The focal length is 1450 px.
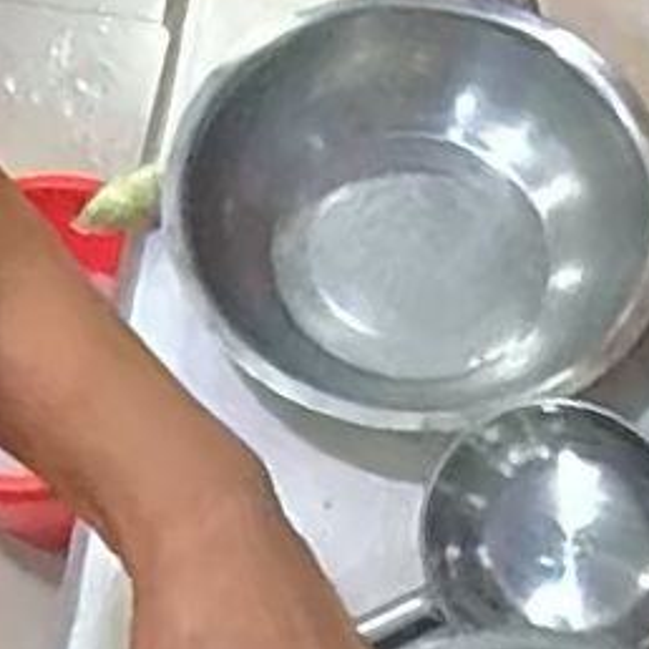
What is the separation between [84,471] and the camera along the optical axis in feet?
1.270

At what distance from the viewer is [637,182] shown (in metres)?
0.937

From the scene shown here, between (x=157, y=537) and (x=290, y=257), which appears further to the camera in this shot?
(x=290, y=257)

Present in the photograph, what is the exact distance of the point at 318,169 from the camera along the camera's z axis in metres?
0.961

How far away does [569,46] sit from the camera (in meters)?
0.957

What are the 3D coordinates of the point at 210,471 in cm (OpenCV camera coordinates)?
(-3.0, 3.8, 38.2)

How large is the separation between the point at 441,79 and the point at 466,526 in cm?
32.1

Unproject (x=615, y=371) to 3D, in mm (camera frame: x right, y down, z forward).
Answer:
(169, 26, 854)

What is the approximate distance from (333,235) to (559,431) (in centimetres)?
23.2

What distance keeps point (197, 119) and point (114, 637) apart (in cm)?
33.6

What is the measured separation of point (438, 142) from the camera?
0.997m

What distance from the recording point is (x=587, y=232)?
3.138 ft

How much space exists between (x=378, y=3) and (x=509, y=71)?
100 millimetres

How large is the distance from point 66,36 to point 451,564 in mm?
1028

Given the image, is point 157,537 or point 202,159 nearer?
point 157,537

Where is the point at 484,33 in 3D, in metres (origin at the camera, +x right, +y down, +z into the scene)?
(0.107, -0.194, 0.963)

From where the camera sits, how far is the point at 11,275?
15.90 inches

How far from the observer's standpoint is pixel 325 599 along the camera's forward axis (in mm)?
397

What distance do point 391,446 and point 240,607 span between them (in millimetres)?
544

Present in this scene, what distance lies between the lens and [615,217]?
3.106ft
